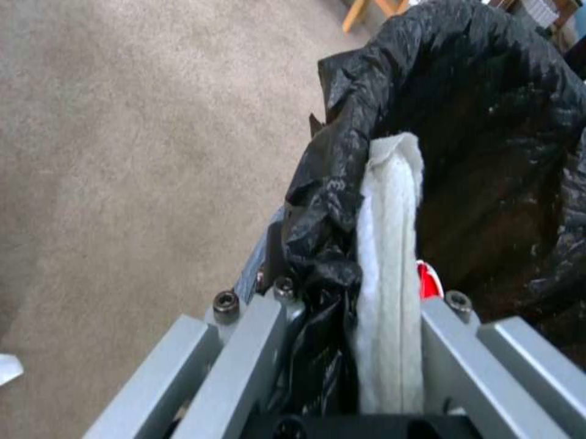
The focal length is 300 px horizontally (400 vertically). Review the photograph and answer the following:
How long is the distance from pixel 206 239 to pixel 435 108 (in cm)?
46.5

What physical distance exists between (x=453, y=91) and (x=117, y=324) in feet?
1.552

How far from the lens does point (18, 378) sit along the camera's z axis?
1.202 feet

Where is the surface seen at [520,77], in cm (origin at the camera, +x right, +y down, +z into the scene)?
(12.1, -5.6, 15.7)

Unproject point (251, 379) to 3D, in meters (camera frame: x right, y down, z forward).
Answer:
(-0.009, 0.028, 0.069)

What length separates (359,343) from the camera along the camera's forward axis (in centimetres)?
9.3

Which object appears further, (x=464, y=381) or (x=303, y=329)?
(x=303, y=329)

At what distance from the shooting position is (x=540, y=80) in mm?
155

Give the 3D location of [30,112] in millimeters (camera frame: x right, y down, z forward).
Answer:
(-432, -132, 491)

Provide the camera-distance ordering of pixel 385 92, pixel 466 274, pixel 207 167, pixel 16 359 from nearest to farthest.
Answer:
1. pixel 385 92
2. pixel 466 274
3. pixel 16 359
4. pixel 207 167

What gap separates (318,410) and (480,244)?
0.175m

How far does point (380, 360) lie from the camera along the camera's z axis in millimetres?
89

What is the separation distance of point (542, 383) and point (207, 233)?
0.540 m

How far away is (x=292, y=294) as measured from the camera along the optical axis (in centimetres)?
9.6

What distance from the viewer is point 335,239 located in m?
0.102

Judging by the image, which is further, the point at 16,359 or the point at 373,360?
the point at 16,359

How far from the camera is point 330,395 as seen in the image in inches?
3.74

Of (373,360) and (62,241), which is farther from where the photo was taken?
(62,241)

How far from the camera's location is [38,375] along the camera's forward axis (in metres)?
0.376

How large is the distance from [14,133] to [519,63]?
63.9cm

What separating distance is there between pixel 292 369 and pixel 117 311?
0.444m

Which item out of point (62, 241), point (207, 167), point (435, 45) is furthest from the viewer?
point (207, 167)

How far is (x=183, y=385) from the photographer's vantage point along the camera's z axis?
7.3 centimetres
